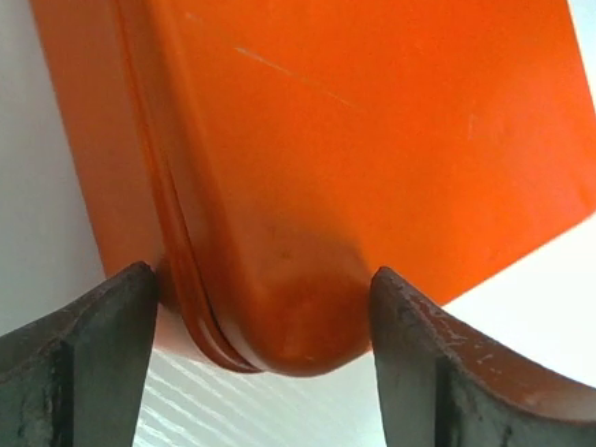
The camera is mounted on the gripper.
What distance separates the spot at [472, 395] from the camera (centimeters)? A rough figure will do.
7 centimeters
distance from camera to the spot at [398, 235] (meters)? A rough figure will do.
0.16 meters
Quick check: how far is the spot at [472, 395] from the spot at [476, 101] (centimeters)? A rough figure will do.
13 centimeters
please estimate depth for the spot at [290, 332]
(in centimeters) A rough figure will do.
14 centimeters
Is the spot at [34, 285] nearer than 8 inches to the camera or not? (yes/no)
Yes
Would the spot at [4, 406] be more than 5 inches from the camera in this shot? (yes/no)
No
